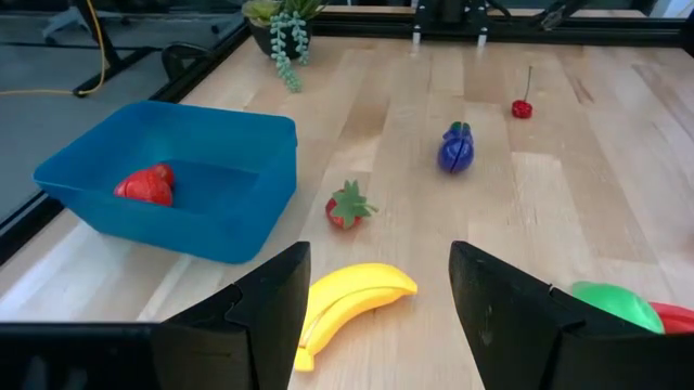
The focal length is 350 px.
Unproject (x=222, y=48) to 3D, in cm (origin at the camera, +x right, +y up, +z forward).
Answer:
(-21.0, 24.8, 57.4)

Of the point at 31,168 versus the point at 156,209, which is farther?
the point at 31,168

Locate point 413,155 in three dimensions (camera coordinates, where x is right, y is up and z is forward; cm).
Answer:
(6.7, 4.6, 37.2)

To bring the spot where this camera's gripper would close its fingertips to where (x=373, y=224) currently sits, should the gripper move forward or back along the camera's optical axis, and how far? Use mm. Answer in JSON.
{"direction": "forward", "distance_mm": 196}

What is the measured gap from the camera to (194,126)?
1.145 ft

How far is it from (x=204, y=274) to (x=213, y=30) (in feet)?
10.919

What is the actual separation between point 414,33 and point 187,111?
405 mm

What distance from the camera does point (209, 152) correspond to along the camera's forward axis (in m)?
0.365

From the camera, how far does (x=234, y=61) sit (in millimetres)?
566

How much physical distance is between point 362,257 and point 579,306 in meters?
0.220

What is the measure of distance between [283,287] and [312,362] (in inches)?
6.09

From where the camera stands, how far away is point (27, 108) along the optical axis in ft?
7.101

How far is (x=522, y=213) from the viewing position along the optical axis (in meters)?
0.306

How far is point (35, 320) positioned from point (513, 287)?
1.066 ft

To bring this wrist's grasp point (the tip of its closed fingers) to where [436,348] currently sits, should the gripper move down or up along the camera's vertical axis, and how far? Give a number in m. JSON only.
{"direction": "down", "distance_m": 0.077}

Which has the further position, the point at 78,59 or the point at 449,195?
the point at 78,59

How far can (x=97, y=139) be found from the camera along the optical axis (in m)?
0.318

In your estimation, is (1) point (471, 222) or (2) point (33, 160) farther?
(2) point (33, 160)

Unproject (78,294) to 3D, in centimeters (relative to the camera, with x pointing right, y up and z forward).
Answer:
(-20.9, -7.4, 26.7)

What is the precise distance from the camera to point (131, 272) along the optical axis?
0.279 metres

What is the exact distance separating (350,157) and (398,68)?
221mm

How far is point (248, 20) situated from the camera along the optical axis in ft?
1.751

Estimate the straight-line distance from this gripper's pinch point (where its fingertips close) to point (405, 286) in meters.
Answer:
0.133

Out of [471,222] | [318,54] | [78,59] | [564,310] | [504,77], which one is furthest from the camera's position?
[78,59]

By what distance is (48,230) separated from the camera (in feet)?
1.036

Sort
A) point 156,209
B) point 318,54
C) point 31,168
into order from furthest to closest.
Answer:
point 31,168
point 318,54
point 156,209

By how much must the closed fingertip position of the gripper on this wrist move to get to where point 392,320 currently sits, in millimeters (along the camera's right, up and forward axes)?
(19, -65, 131)
